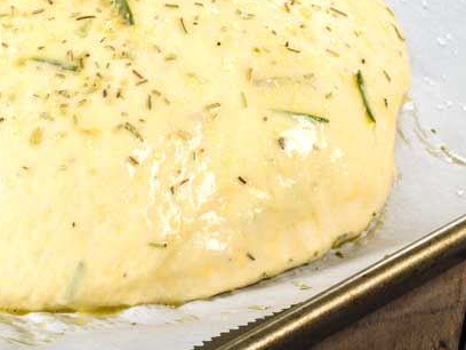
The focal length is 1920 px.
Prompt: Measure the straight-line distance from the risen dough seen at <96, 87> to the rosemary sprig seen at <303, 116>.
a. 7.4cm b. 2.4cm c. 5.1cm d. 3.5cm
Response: a. 7.4cm

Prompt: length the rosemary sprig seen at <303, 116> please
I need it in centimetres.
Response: 2.0cm

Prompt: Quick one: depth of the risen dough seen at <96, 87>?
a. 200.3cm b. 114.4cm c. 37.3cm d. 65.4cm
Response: d. 65.4cm

